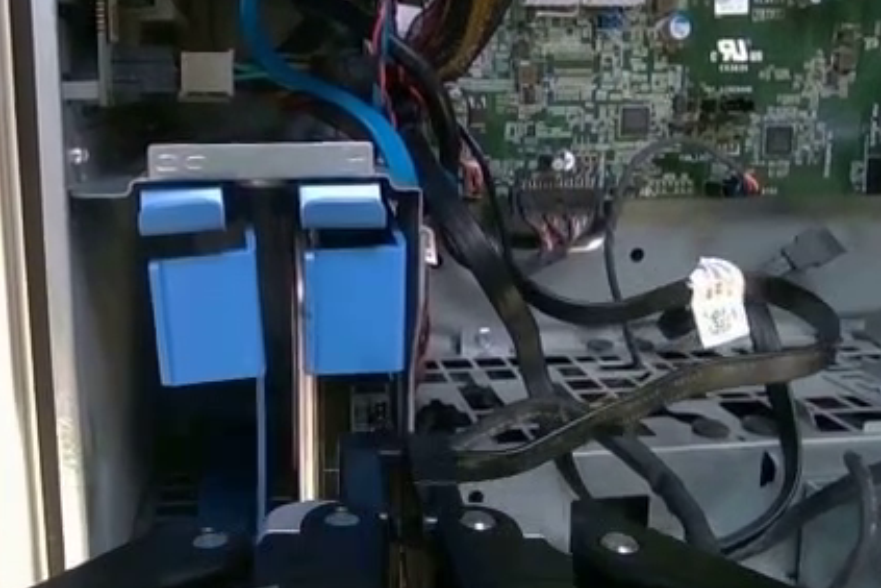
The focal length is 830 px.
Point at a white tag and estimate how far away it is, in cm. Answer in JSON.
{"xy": [719, 284], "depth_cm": 20.4}
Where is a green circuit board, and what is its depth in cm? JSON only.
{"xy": [829, 82], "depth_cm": 30.8}
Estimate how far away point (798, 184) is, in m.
0.32
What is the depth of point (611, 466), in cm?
24.0
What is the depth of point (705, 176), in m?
0.31
